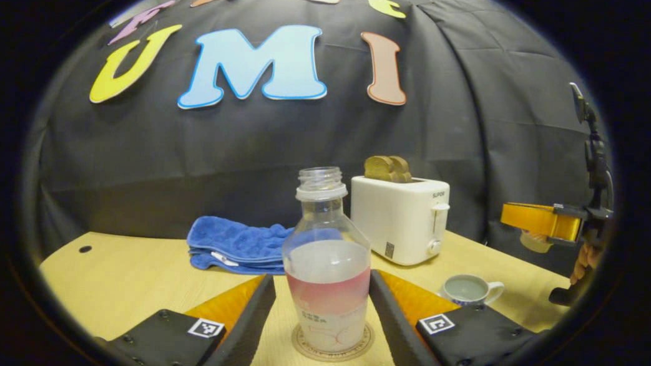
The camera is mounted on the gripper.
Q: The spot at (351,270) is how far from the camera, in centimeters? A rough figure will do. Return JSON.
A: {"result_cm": 11}
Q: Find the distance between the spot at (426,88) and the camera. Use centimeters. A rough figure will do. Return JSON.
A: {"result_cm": 45}
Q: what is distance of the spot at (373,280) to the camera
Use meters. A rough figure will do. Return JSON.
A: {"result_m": 0.13}
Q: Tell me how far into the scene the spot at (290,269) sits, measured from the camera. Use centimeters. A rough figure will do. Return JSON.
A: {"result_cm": 11}
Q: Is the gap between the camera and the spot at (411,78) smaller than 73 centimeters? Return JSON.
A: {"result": true}
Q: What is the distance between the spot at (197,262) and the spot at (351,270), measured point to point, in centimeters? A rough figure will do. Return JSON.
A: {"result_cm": 34}
